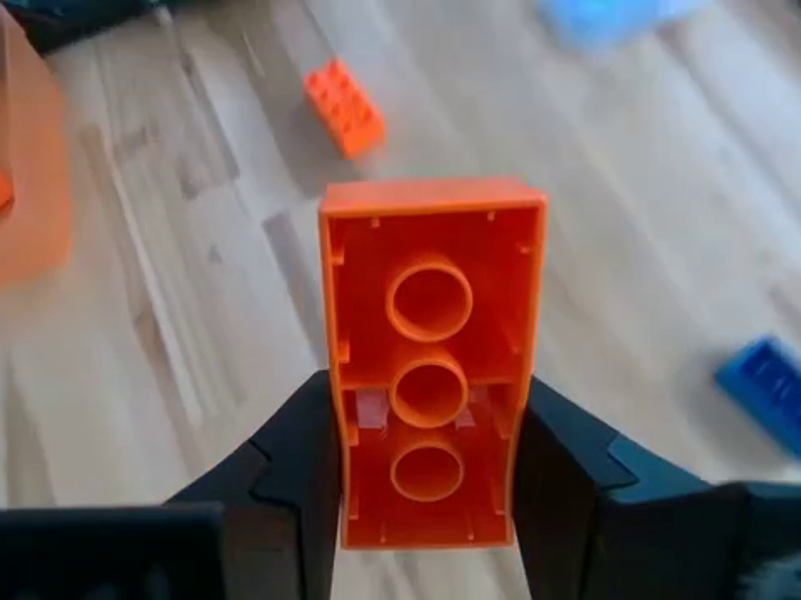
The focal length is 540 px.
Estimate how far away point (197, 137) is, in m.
0.40
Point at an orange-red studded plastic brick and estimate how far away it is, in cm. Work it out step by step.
Position in the image: (431, 375)
Edge pixels: (331, 365), (531, 361)
Span in pixels = sqrt((531 - 331)^2 + (365 - 361)^2) = 200 px
Physical span ≈ 3.1 cm
Depth = focal length * physical span / span in pixels = 540 * 3.1 / 200 = 8.4 cm
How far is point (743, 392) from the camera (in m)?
0.29
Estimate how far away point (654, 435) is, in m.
0.31
